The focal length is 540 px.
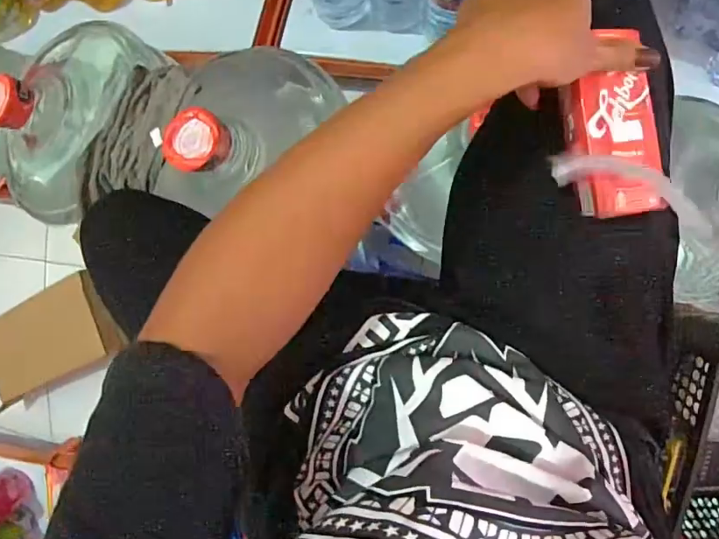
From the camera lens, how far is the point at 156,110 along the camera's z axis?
0.596 m

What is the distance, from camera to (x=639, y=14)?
35.9 centimetres

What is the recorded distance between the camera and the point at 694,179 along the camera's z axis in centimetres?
67.1

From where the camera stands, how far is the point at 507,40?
0.760 feet

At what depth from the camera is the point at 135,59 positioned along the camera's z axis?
61.5cm

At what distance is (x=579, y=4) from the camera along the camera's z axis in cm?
24.1
